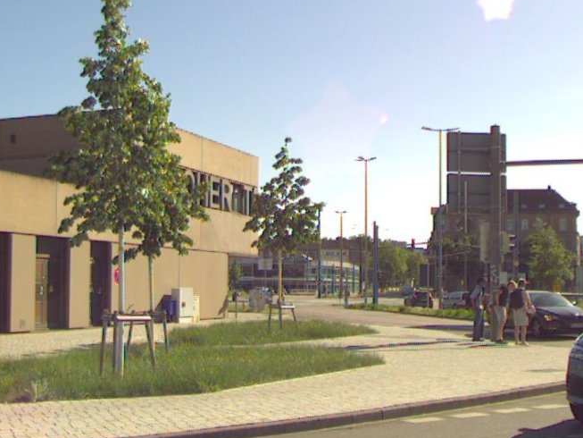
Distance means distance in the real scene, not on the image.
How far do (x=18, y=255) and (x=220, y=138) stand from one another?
15471 millimetres

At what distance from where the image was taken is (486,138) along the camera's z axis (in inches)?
1065

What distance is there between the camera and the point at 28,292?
26062 mm

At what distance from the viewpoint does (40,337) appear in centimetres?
2230

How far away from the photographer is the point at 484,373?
45.0 feet

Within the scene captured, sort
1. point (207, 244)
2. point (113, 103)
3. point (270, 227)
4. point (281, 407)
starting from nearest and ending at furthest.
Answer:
point (281, 407) → point (113, 103) → point (270, 227) → point (207, 244)

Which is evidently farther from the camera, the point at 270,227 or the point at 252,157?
the point at 252,157

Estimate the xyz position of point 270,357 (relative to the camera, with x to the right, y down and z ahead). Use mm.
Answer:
(-389, 2356, 15462)

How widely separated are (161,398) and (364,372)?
447 centimetres

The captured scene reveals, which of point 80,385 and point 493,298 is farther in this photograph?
point 493,298

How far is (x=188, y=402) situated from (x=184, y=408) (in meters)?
0.33

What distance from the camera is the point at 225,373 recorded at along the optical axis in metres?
13.1

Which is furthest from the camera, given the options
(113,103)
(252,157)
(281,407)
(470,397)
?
(252,157)

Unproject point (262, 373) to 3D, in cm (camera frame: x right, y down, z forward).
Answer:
(-48, 236, 1398)

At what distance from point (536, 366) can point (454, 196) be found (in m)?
12.3

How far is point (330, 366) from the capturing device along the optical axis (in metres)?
15.5

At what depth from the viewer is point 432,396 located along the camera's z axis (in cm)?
1101

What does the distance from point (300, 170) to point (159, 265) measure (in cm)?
938

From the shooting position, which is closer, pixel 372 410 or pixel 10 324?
pixel 372 410

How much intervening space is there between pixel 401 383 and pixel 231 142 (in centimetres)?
2937

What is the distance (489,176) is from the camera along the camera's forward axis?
88.0 feet

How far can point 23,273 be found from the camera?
84.9ft

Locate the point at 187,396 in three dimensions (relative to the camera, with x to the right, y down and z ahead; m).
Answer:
(-1.31, 2.11, 10.79)
